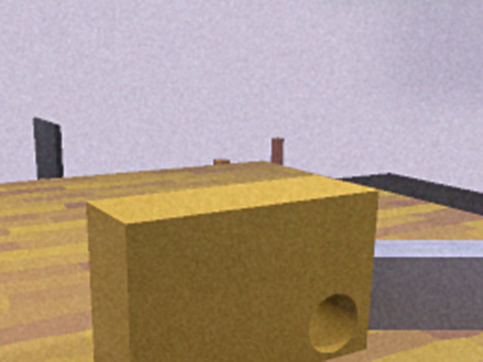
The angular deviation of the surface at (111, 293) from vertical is 0 deg.
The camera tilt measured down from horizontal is 11 deg.
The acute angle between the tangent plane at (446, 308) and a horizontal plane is 90 deg.
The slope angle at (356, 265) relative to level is 90 deg.
